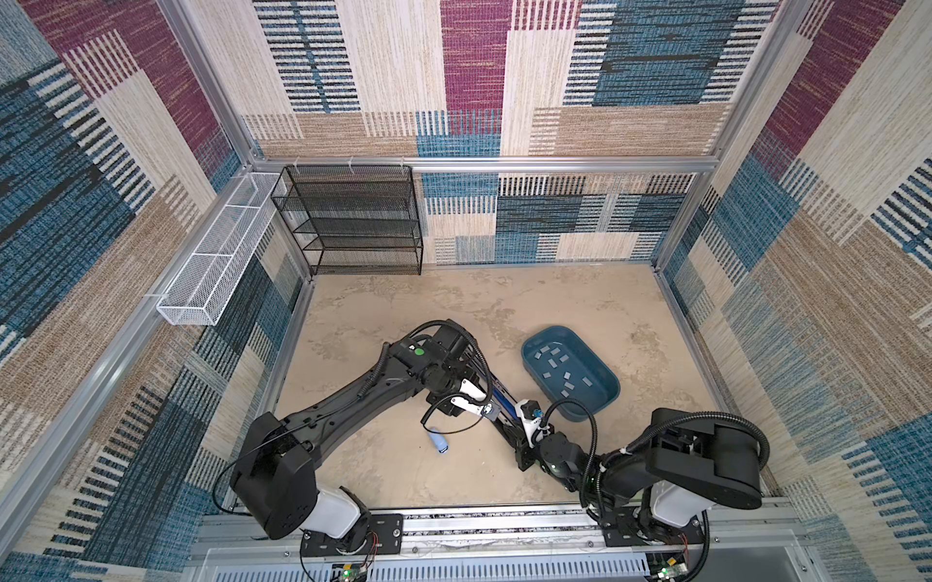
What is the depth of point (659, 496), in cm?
62.3
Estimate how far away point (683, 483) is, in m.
0.48
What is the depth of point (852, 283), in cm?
63.6
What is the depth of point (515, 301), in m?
1.16
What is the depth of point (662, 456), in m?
0.48
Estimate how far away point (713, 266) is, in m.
1.00
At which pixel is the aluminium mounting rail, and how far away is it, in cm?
(475, 542), 74.1 cm
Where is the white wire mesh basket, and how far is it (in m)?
(194, 296), 0.712 m
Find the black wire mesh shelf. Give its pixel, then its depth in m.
(347, 219), 1.123 m
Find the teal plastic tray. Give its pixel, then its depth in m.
(566, 366), 0.993 m
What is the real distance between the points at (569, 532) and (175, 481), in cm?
78.4
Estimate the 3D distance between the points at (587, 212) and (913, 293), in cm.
70.6
